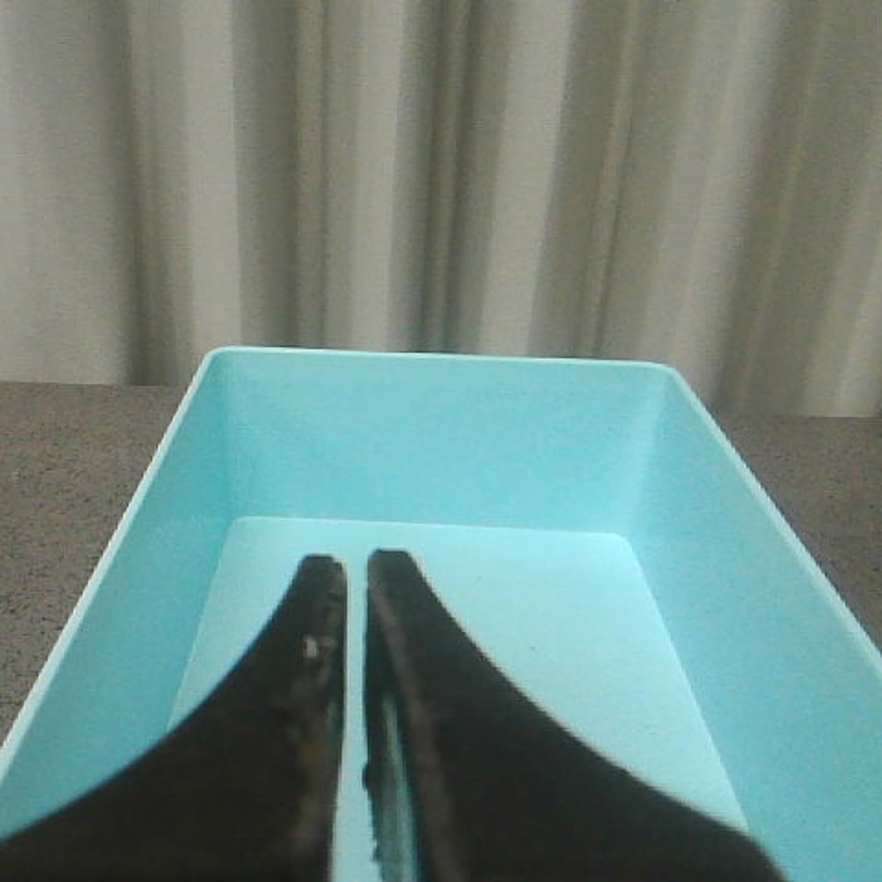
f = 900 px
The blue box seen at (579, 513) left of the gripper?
No.
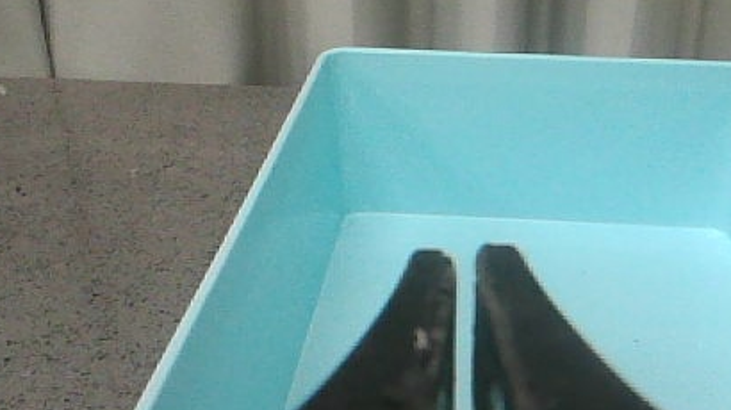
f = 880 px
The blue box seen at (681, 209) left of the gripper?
No.
